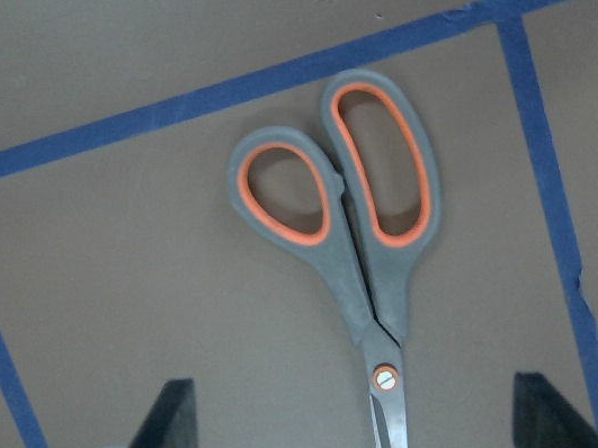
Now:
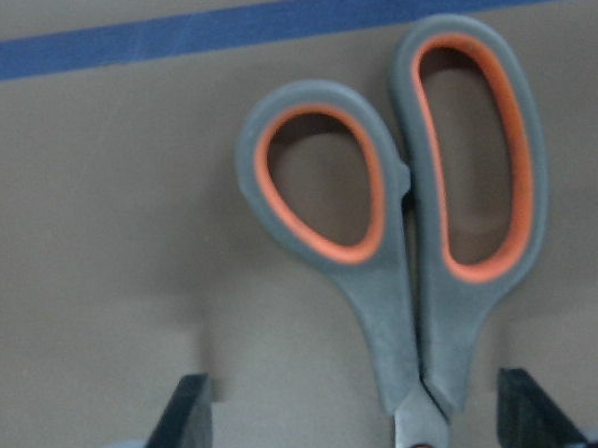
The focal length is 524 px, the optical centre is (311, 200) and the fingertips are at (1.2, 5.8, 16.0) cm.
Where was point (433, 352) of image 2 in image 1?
[378, 299]
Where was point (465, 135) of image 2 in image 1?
[379, 147]
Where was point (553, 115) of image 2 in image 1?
[438, 124]
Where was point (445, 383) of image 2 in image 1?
[392, 319]
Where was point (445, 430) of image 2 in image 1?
[398, 352]
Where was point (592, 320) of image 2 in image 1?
[492, 263]
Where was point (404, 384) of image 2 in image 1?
[363, 323]
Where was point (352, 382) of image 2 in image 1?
[331, 328]
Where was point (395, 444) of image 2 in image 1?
[366, 365]
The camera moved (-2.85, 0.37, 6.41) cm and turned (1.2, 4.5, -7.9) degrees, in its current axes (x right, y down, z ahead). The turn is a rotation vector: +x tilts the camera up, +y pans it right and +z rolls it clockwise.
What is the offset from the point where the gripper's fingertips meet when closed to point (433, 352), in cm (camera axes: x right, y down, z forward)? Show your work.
Match in image 1: (378, 299)
Lens distortion: small
Corrected for the turn = (378, 299) rotated by (-1.2, -4.5, 7.9) degrees = (322, 315)
Parallax in x = 322 - 433 = -111 px
Pixels from centre = 322 - 311 = 11 px
Depth = (focal length * move right - pixels from centre * move ahead) / parallax = (524 * (-2.85) - 11 * 6.41) / (-111) = (-1493.4 - 70.51) / (-111) = -1563.91 / (-111) = 14.1 cm
Right of the camera = (x - centre x) * depth / focal length = (433 - 311) * 14.1 / 524 = 3.3 cm
Down from the camera = (y - centre y) * depth / focal length = (352 - 200) * 14.1 / 524 = 4.1 cm
From the fingertips = (right, down, depth) - fingertips = (3.3, 4.1, 14.1) - (1.2, 5.8, 16.0) = (2.1, -1.7, -1.9) cm
Between the fingers? no
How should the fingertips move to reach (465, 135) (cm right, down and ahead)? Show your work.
Match in image 1: (379, 147)
Lens distortion: small
Corrected for the turn = (379, 147) rotated by (-1.2, -4.5, 7.9) degrees = (343, 165)
Parallax in x = 343 - 465 = -122 px
Pixels from centre = 343 - 311 = 32 px
Depth = (focal length * move right - pixels from centre * move ahead) / parallax = (524 * (-2.85) - 32 * 6.41) / (-122) = (-1493.4 - 205.12) / (-122) = -1698.52 / (-122) = 13.9 cm
Right of the camera = (x - centre x) * depth / focal length = (465 - 311) * 13.9 / 524 = 4.1 cm
Down from the camera = (y - centre y) * depth / focal length = (135 - 200) * 13.9 / 524 = -1.7 cm
From the fingertips = (right, down, depth) - fingertips = (4.1, -1.7, 13.9) - (1.2, 5.8, 16.0) = (2.9, -7.5, -2.1) cm
Between the fingers? no
